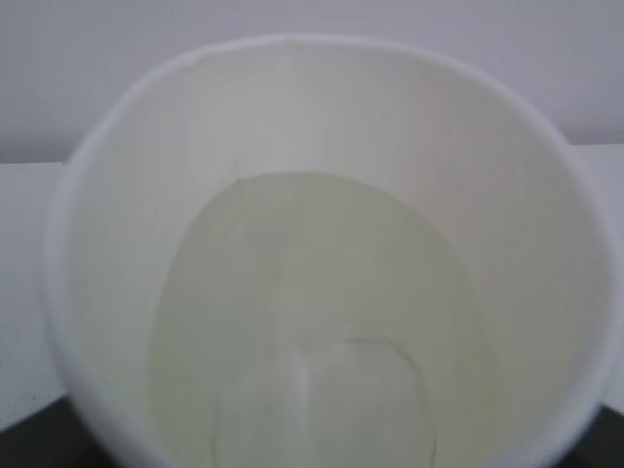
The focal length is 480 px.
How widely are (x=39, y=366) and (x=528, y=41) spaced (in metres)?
0.289

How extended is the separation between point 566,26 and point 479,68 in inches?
2.01

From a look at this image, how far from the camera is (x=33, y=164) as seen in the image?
0.875 ft

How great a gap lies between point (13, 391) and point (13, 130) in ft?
0.544

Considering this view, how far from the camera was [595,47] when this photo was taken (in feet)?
0.935

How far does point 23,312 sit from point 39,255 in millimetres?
32

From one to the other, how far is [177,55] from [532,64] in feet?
0.671

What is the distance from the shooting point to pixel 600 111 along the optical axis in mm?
319

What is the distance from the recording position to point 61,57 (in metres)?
0.247

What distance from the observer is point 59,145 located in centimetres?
28.1

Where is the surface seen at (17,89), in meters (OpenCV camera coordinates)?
(-0.156, -0.068, 0.256)

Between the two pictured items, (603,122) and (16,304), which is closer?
(16,304)

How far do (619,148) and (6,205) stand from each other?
1.157 feet

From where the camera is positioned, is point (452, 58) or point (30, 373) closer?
point (30, 373)

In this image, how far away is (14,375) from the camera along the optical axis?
169mm

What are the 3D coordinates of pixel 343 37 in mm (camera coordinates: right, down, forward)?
(17, -97, 260)

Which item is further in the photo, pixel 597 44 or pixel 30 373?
pixel 597 44

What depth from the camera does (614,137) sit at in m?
0.336

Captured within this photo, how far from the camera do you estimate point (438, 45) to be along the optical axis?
0.887ft

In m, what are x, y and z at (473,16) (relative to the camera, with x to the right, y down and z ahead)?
(0.087, -0.109, 0.262)

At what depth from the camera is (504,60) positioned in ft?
0.929
